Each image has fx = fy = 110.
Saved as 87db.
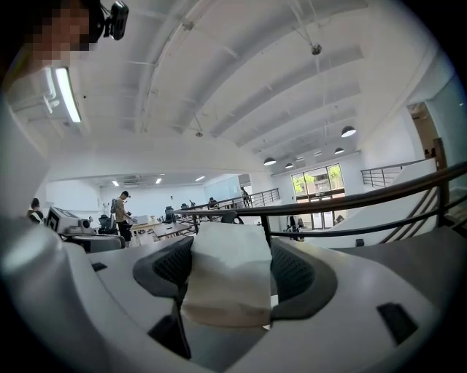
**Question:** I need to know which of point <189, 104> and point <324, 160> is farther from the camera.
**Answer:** point <324, 160>

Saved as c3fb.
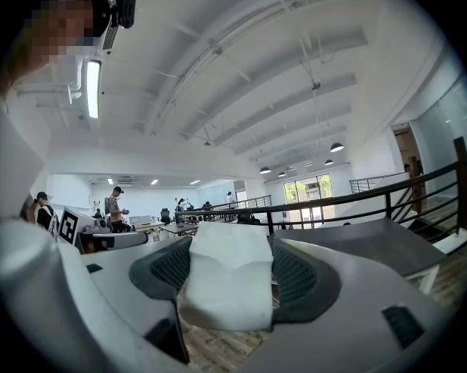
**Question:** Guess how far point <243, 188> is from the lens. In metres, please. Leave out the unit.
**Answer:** 6.85

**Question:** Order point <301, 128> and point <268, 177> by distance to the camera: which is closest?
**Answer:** point <301, 128>

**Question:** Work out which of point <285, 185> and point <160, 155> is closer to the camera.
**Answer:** point <160, 155>

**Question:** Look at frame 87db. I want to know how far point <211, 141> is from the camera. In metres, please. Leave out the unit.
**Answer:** 4.46

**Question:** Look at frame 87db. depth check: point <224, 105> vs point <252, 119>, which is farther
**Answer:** point <252, 119>

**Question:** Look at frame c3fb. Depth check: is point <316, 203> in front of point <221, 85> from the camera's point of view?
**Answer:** yes

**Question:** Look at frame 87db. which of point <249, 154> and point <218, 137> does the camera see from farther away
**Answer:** point <249, 154>

